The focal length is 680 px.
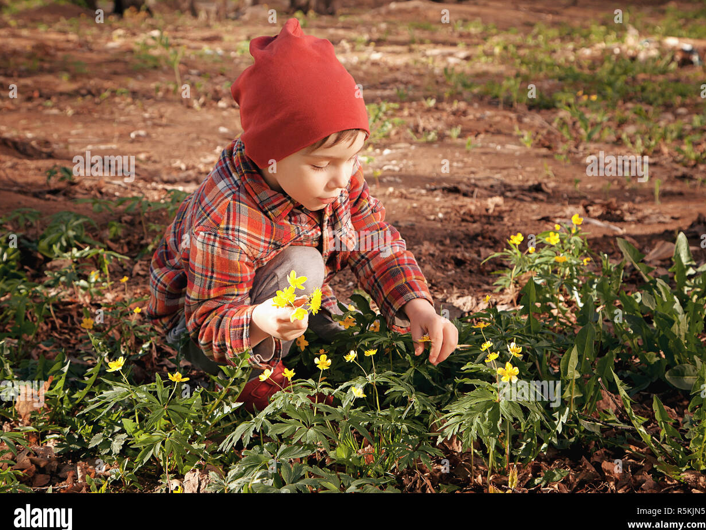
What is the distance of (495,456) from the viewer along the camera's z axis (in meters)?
2.31

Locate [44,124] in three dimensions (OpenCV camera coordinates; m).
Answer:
(-3.26, -1.48, 7.20)

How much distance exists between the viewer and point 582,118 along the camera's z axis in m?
6.72

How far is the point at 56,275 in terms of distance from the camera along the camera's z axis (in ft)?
11.4

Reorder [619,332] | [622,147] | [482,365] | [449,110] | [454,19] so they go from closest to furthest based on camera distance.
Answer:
[482,365] → [619,332] → [622,147] → [449,110] → [454,19]

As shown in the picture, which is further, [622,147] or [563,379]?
[622,147]

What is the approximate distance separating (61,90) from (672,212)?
755 cm

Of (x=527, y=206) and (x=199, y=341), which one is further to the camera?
(x=527, y=206)

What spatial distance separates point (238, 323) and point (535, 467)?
45.3 inches

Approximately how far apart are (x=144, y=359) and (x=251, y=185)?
3.82 ft

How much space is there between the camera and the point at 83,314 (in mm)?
3422

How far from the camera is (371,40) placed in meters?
13.3

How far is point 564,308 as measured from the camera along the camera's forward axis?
11.2 feet

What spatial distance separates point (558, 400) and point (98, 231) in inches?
121

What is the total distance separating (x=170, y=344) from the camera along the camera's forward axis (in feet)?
9.29

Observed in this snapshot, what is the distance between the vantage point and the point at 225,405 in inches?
92.7

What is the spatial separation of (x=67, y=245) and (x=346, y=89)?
7.94 feet

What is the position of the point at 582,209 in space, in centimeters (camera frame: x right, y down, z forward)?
(163, -40, 479)

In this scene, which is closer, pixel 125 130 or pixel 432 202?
pixel 432 202

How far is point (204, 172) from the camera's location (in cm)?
564

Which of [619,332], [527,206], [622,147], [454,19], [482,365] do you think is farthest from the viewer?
[454,19]

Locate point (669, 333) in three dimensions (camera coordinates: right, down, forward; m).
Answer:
(1.27, 0.27, 2.69)

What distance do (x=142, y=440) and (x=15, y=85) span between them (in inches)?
317
